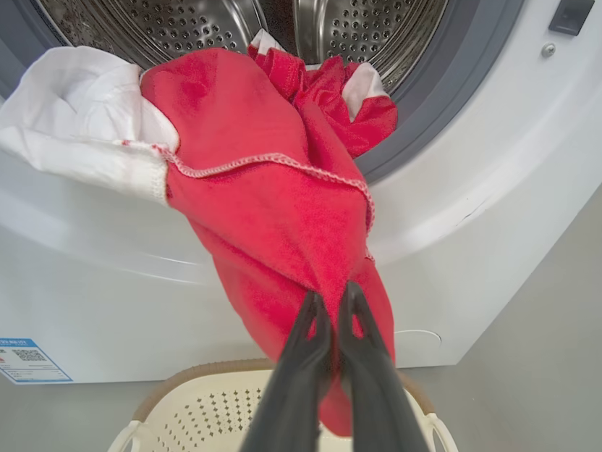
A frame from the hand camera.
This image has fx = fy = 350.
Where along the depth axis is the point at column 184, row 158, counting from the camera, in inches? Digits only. 6.7
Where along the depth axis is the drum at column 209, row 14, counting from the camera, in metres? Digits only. 0.519
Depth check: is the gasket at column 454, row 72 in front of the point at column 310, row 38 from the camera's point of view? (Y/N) Y
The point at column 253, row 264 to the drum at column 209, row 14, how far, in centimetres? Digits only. 50.2
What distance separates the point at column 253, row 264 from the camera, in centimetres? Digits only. 13.5
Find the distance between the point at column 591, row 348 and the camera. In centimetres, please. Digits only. 53.5
